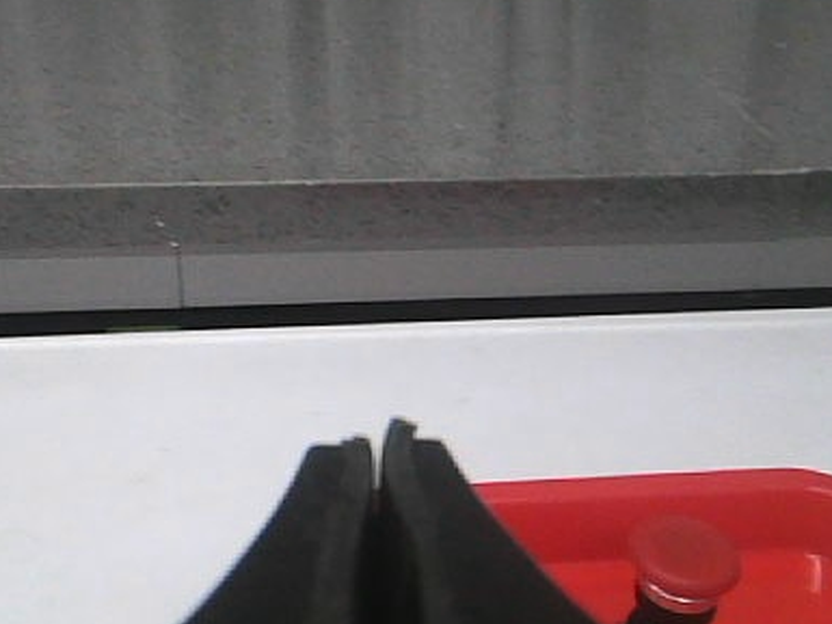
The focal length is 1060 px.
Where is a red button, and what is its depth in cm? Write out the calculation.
Pixel: (686, 560)
Endpoints: (636, 563), (740, 563)
Size in the image = 740 - 636 = 104 px
Physical size ≈ 3.5 cm
Depth = focal length * physical size / size in the image = 1060 * 3.5 / 104 = 35.7 cm
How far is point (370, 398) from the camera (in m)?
0.585
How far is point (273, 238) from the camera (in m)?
0.609
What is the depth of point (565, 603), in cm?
7.9
